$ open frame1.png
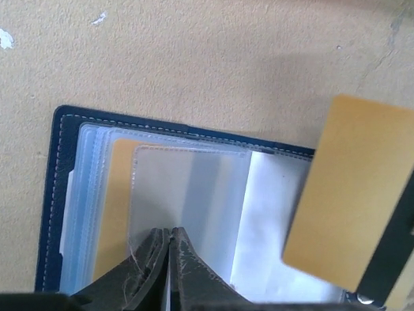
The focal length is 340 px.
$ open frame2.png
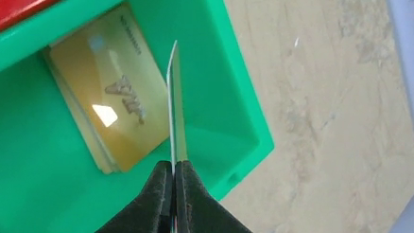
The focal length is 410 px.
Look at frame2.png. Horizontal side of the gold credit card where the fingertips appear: right
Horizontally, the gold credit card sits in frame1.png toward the right.
